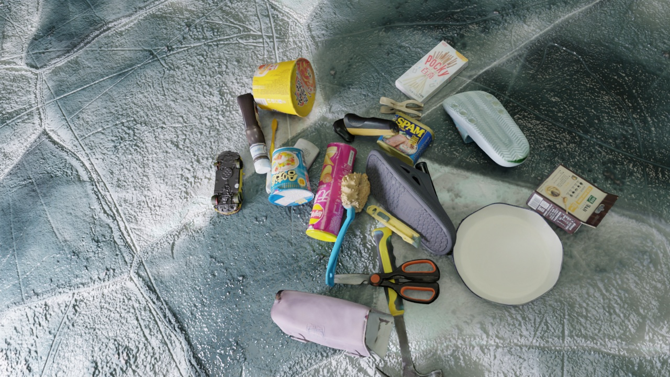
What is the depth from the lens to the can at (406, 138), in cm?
107.1
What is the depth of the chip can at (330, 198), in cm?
105.3
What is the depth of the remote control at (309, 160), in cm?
111.5
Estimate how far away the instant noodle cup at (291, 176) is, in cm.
105.5
